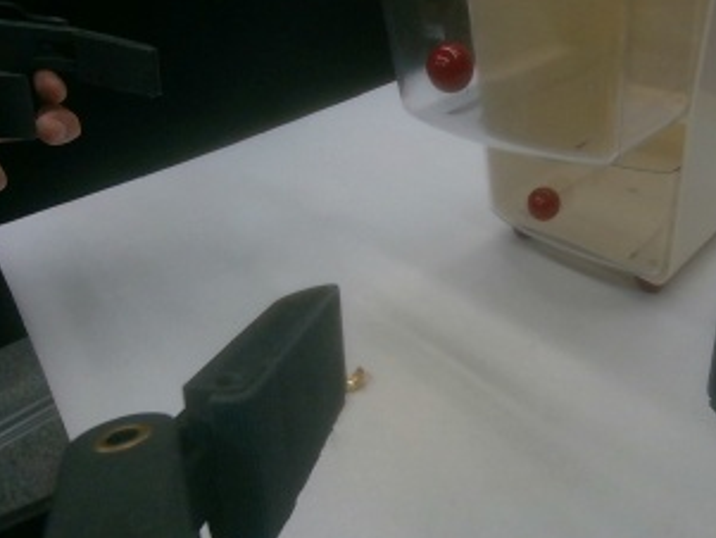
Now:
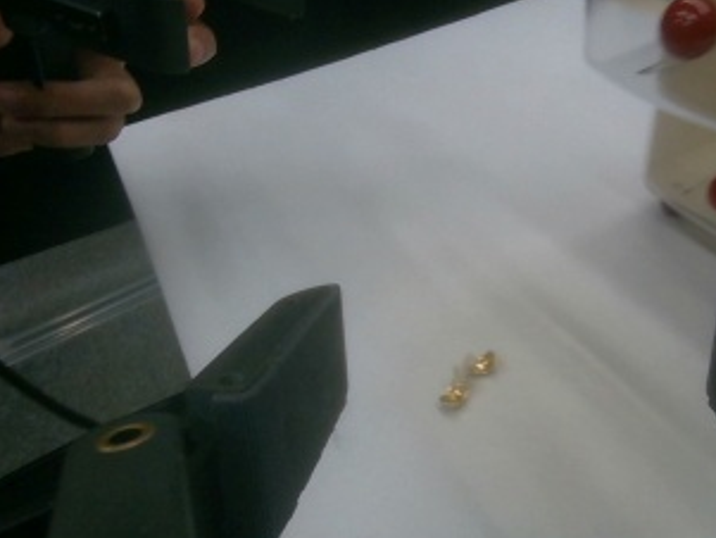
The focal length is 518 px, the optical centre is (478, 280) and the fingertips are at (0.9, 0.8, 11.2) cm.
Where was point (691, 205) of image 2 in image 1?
[527, 223]
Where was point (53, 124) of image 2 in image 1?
out of view
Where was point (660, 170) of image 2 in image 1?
[501, 198]
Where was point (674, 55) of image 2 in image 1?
[443, 89]
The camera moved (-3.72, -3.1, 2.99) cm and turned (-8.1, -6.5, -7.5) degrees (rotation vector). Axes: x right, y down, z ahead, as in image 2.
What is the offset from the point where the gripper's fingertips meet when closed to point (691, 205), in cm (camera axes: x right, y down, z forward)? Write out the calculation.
Same point in image 1: (527, 223)
Lens distortion: small
Corrected for the turn = (527, 223) rotated by (8.1, 6.5, 7.5) degrees = (601, 157)
Parallax in x = 601 - 691 = -90 px
Pixels from centre = 601 - 478 = 123 px
Depth = (focal length · move right - pixels from centre · move ahead) / parallax = (518 · (-3.72) - 123 · 2.99) / (-90) = (-1926.96 - 367.77) / (-90) = -2294.73 / (-90) = 25.5 cm
Right of the camera = (x - centre x) · depth / focal length = (691 - 478) · 25.5 / 518 = 10.5 cm
Down from the camera = (y - centre y) · depth / focal length = (205 - 280) · 25.5 / 518 = -3.7 cm
Offset = (right, down, depth) - fingertips = (10.5, -3.7, 25.5) - (0.9, 0.8, 11.2) = (9.6, -4.5, 14.3) cm
Is that point where the fingertips would close? no
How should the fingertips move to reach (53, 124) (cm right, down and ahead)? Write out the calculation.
Same point in image 1: out of view, so can't triangulate
Depth ≈ 23.6 cm
Right of the camera ≈ -19.6 cm
Down from the camera ≈ -7.2 cm
Offset = (right, down, depth) - fingertips = (-19.6, -7.2, 23.6) - (0.9, 0.8, 11.2) = (-20.5, -8.0, 12.4) cm
Is that point where the fingertips would close? no
